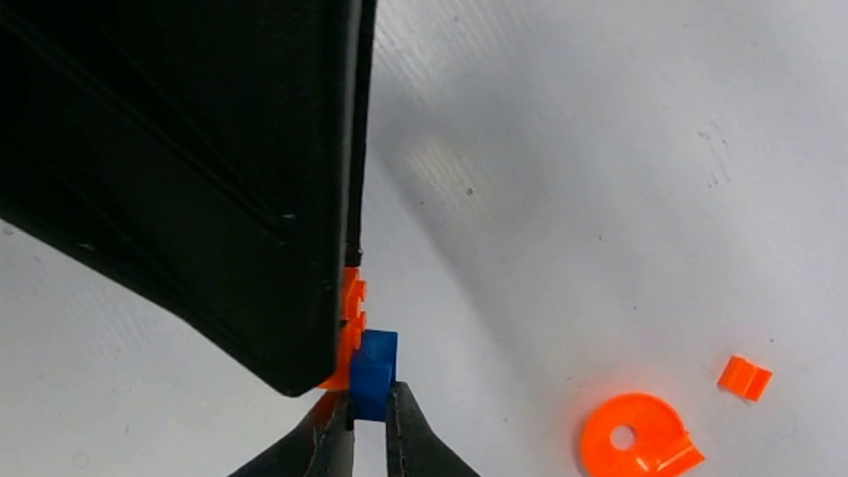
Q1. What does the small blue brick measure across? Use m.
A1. 0.010 meters.

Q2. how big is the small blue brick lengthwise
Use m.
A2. 0.021 meters.

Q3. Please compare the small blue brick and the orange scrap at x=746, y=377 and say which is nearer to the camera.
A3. The small blue brick.

